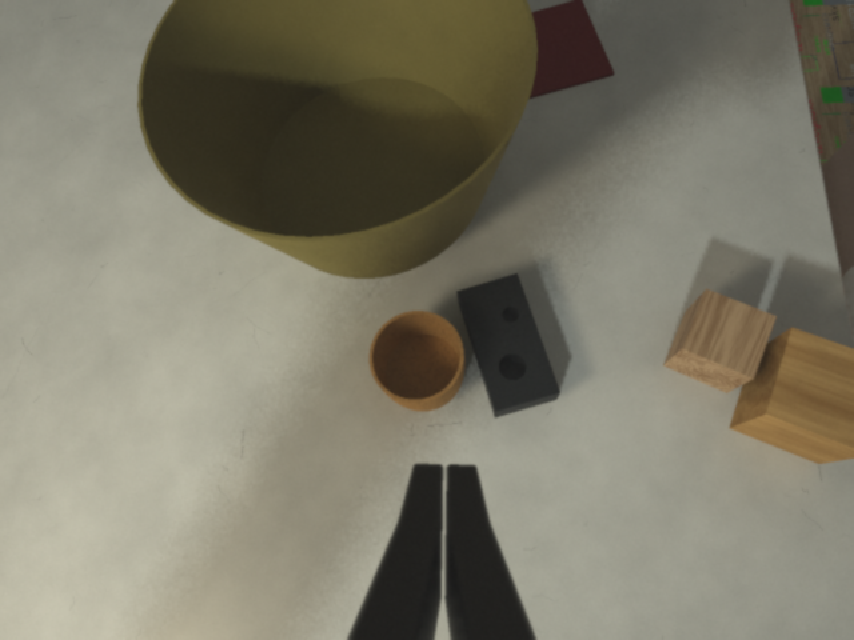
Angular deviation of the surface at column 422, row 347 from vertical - 90 deg
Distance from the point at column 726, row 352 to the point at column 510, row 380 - 11 centimeters
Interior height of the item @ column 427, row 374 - 3 centimeters
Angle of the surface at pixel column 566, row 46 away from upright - 90 deg
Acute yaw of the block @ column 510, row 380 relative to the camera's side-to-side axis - 74 deg
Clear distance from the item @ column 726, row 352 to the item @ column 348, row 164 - 12 centimeters
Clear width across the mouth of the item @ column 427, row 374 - 5 centimeters
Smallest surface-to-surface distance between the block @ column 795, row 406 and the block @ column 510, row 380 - 9 centimeters
